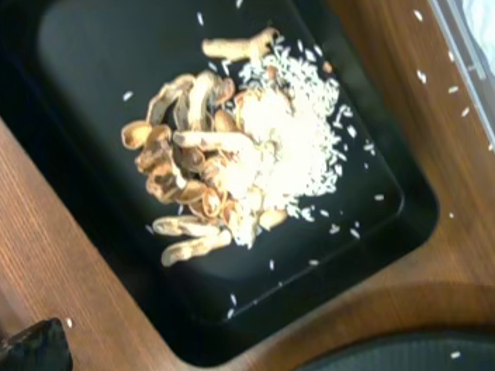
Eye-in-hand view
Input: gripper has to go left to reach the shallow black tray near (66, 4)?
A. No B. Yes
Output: B
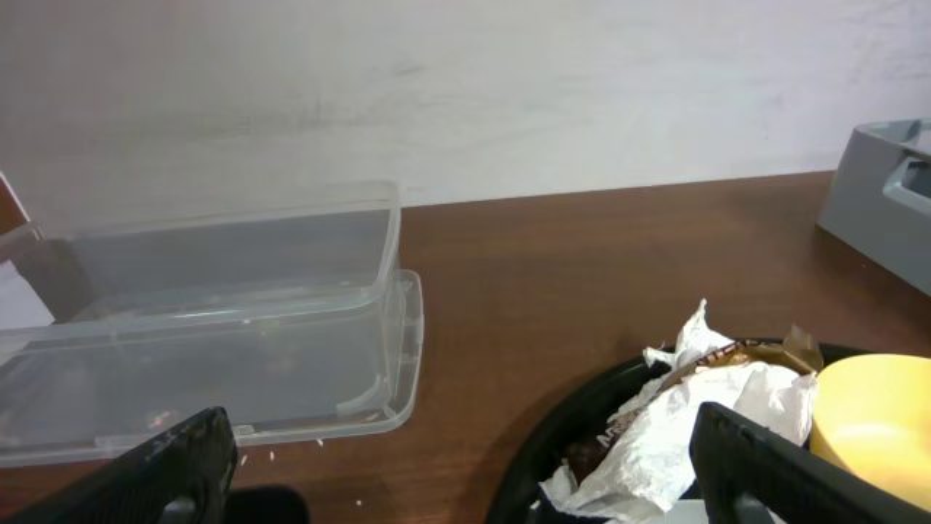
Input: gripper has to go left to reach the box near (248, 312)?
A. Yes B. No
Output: A
